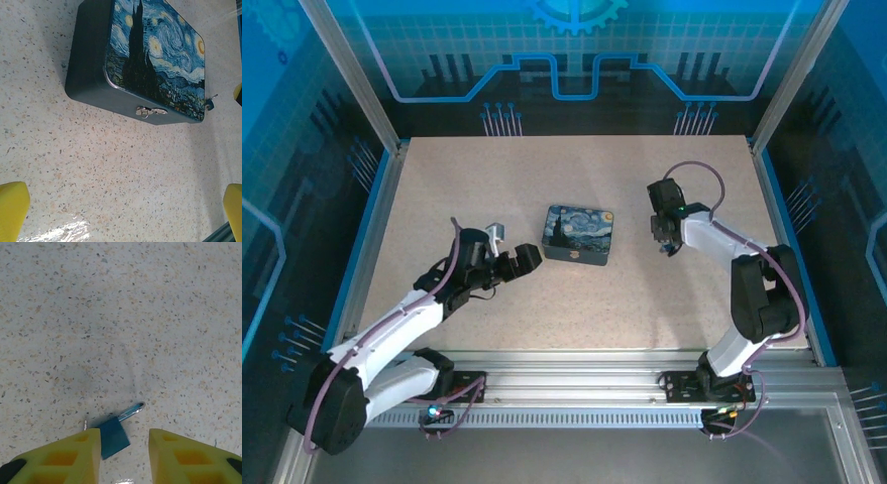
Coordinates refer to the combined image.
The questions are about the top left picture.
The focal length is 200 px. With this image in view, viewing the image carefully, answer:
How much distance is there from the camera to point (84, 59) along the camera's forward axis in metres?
0.187

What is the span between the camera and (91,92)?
185 mm

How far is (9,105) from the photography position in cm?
17.5

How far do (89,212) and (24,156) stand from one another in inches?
3.77

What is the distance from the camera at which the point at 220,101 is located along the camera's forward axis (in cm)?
50.2

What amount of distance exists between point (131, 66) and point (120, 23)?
0.039 meters

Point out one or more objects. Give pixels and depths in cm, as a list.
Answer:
- padlock [151,111]: 22.5 cm
- starry lid [159,55]: 20.7 cm

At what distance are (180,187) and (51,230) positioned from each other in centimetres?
23.0

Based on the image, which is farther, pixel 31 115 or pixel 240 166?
pixel 240 166

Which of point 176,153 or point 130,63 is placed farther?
point 176,153

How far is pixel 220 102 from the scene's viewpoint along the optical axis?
1.634 feet

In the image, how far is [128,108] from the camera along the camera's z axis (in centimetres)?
22.8

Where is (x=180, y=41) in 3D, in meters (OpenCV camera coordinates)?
(0.074, -0.097, 0.240)

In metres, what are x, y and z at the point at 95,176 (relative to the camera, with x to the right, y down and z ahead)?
(-0.029, 0.065, 0.228)

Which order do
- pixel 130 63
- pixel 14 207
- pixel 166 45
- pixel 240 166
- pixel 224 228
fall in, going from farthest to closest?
pixel 240 166 → pixel 224 228 → pixel 166 45 → pixel 130 63 → pixel 14 207

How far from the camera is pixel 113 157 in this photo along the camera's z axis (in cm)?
24.9

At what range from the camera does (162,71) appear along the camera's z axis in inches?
8.20

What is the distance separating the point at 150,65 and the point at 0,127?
148mm
